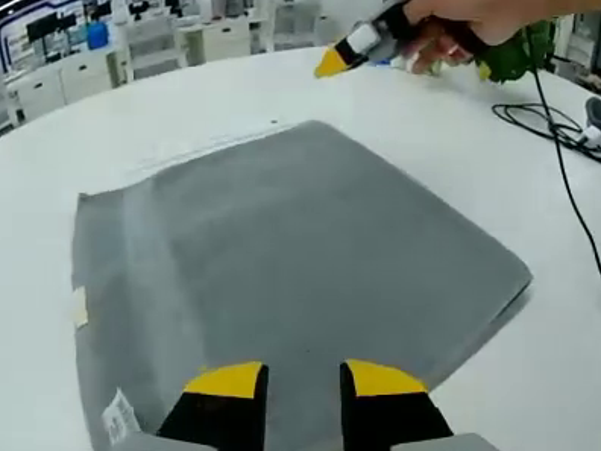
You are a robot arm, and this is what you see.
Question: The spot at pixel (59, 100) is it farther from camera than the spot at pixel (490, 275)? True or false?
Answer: true

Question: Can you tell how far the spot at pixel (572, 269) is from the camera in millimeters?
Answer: 245 mm

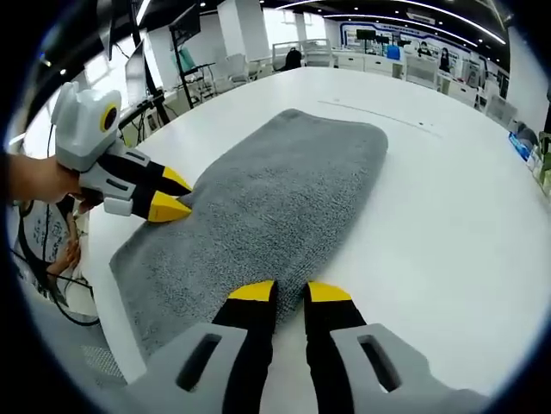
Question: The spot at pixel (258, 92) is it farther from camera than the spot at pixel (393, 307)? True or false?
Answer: true

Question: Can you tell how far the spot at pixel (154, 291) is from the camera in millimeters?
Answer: 114 mm

